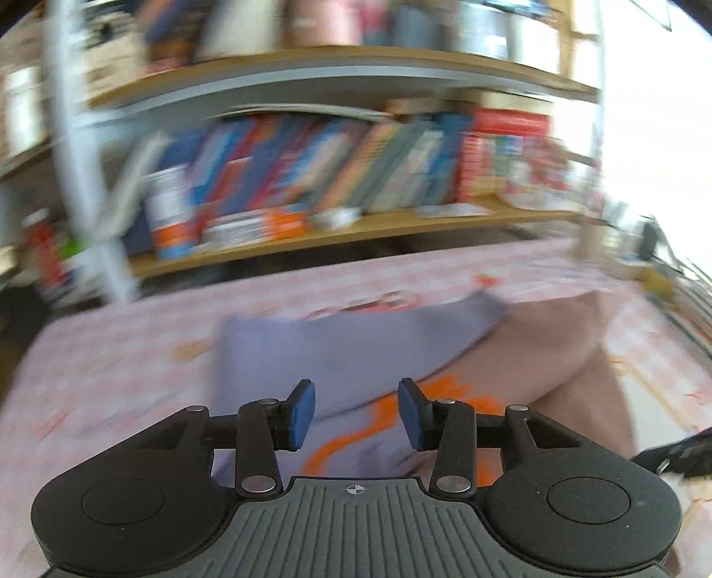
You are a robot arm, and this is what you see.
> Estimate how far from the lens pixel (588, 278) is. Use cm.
Looks like 41.3 centimeters.
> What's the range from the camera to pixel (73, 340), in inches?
I'd estimate 14.2 inches.
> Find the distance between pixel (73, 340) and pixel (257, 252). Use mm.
Just about 329 millimeters.
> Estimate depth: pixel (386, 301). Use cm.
39.3 centimeters from the camera.
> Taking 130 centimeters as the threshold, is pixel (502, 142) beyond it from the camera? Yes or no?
No.
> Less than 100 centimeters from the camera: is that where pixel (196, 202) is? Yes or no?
Yes.
